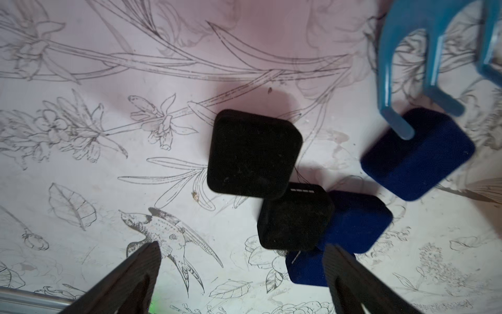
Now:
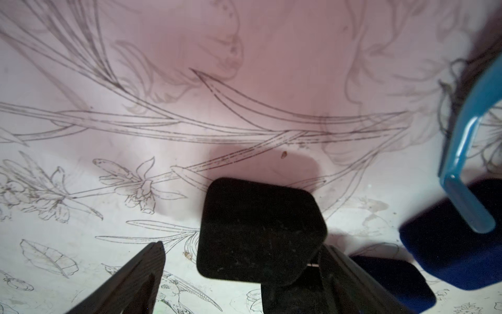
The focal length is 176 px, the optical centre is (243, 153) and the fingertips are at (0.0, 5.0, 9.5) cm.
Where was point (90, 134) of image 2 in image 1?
[129, 73]
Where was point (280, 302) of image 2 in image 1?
[273, 222]
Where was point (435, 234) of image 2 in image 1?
[382, 153]
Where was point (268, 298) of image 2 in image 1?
[264, 221]
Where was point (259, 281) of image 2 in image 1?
[256, 197]
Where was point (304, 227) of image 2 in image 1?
[286, 132]
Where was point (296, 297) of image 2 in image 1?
[286, 213]
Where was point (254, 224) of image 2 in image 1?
[251, 128]
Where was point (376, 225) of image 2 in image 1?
[343, 157]
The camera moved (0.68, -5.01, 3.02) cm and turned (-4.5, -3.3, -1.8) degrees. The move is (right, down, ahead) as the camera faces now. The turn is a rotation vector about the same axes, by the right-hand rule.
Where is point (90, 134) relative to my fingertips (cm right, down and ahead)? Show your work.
In image 1: (129, 73)
Lens distortion: small, but non-square pixels can throw off triangulation
Depth: about 8.1 cm
Right of the camera = (x - centre x) * depth / focal length = (90 - 243) * 8.1 / 176 = -7.0 cm
Down from the camera = (y - centre y) * depth / focal length = (134 - 153) * 8.1 / 176 = -0.9 cm
Offset = (right, down, depth) - fingertips = (-7.0, -0.9, 8.1) - (0.0, 5.0, 9.5) = (-7.0, -5.9, -1.4) cm
Between the fingers? no
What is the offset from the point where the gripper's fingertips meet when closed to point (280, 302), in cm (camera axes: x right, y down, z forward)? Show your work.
In image 1: (273, 222)
Lens distortion: small
With the camera's turn undone = (273, 222) rotated by (4.5, 3.3, 1.8) degrees = (281, 208)
Parallax in y = 208 - 302 = -94 px
Pixels from centre = 208 - 153 = 55 px
Depth = (focal length * move down - pixels from centre * move ahead) / parallax = (176 * (-5.01) - 55 * 3.02) / (-94) = (-881.76 - 166.1) / (-94) = -1047.86 / (-94) = 11.1 cm
Right of the camera: about 2.4 cm
Down from the camera: about 8.8 cm
Offset = (right, down, depth) - fingertips = (2.4, 8.8, 11.1) - (0.0, 5.0, 9.5) = (2.4, 3.8, 1.6) cm
Between the fingers? no
